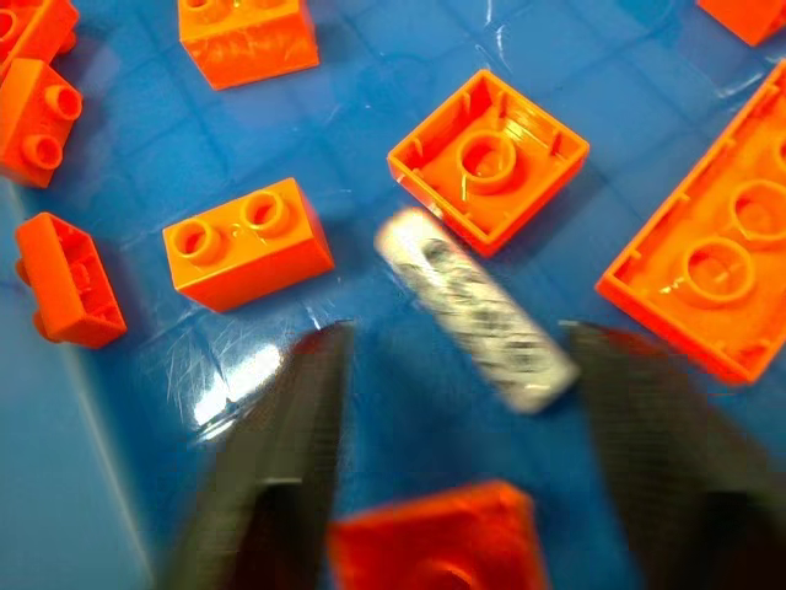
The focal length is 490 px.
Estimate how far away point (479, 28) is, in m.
0.14
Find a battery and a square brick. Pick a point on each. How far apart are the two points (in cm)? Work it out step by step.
Battery: at (475, 307), depth: about 10.1 cm
Square brick: at (488, 156), depth: about 11.9 cm
Offset in the image plane: about 3.7 cm
Depth offset = 11.9 - 10.1 = 1.8 cm
Distance = sqrt(offset in the image plane^2 + depth offset^2) = sqrt(3.7^2 + 1.8^2) = 4.1 cm
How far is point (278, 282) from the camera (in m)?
0.12
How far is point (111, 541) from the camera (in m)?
0.10
